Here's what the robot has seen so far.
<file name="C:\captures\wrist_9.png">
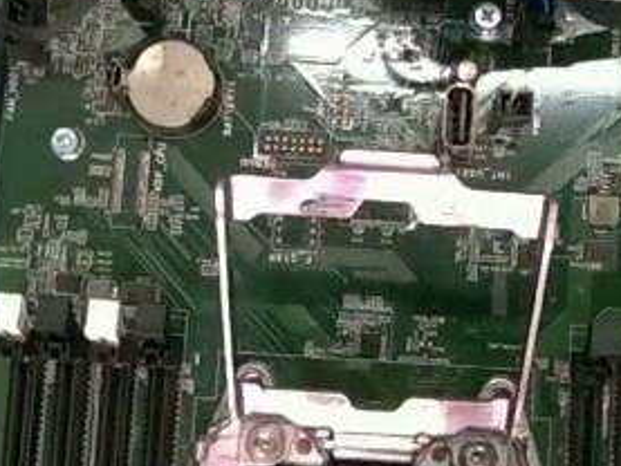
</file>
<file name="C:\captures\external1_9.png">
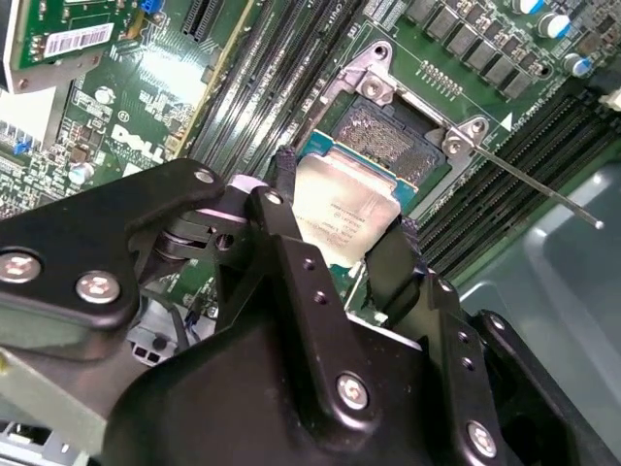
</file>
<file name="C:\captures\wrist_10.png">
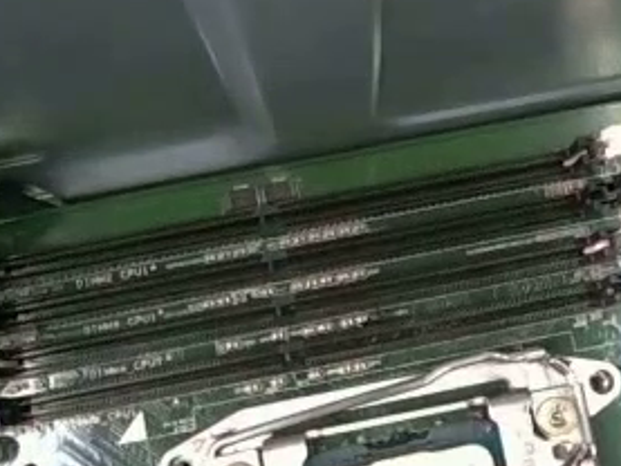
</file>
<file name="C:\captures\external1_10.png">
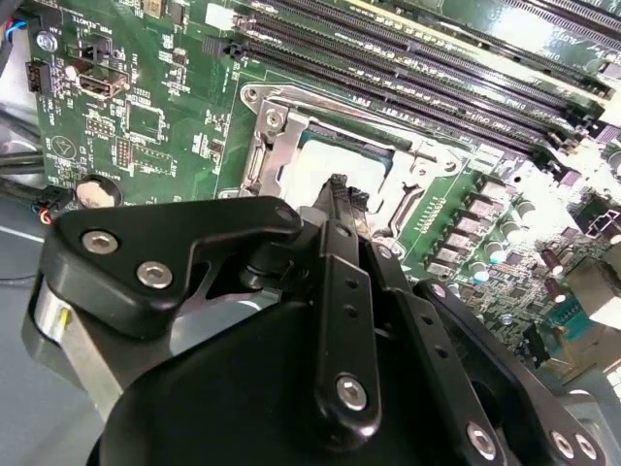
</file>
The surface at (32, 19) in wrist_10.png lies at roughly 12.8 cm from the camera.
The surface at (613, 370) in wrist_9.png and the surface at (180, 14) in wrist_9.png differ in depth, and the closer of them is the surface at (613, 370) in wrist_9.png.
